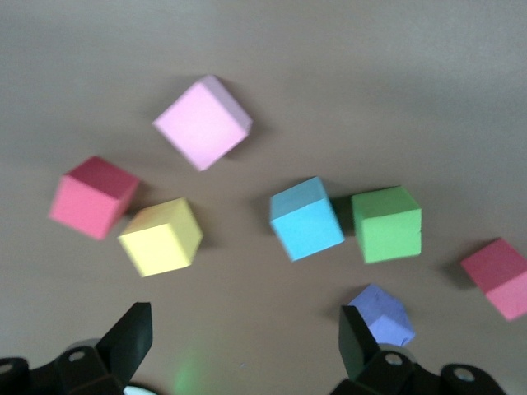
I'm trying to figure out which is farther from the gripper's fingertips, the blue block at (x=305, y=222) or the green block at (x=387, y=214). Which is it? The green block
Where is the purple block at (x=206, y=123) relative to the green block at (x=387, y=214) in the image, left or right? Left
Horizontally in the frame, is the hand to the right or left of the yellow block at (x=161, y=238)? Right
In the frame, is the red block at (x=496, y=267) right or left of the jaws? Right
